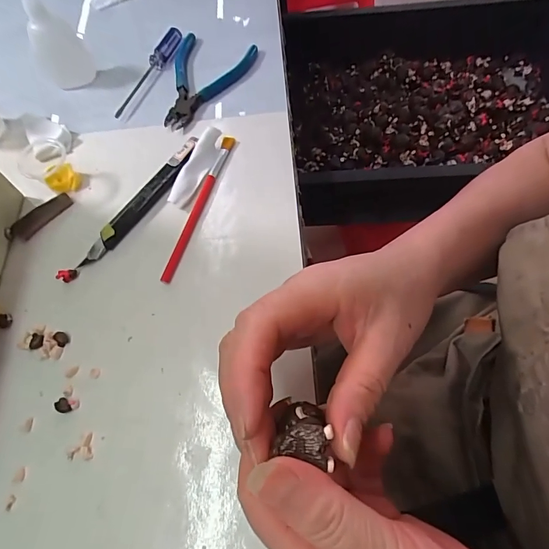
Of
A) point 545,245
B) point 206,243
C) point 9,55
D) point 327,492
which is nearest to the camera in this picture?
point 327,492

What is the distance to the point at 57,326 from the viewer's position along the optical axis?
28.6 centimetres

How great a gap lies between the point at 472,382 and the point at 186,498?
0.244 metres

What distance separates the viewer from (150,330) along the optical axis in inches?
11.04

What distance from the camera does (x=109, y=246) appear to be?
0.309 m

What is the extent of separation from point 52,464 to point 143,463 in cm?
5.7

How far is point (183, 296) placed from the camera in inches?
11.31

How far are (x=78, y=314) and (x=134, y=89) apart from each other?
23.6cm

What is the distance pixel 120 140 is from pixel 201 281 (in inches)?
6.59

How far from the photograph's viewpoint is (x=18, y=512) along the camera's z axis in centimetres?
23.4

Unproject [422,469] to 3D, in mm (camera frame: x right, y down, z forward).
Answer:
(107, 140, 284)

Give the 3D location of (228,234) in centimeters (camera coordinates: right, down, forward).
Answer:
(-3.6, -3.1, 31.0)

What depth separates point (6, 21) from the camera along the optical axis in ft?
1.877

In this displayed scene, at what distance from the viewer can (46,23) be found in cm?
34.9

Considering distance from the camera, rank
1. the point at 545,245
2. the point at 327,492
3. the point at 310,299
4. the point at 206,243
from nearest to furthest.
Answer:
the point at 327,492 → the point at 310,299 → the point at 545,245 → the point at 206,243

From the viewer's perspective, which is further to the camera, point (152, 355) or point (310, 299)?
point (152, 355)

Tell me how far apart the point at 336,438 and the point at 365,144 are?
0.588 metres

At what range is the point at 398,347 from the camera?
18.4cm

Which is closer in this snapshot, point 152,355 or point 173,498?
point 173,498

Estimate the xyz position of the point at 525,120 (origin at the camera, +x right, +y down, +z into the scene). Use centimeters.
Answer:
(44.1, -27.0, 69.6)

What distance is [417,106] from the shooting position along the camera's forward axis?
657 millimetres

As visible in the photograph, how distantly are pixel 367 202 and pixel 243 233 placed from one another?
1.111 ft
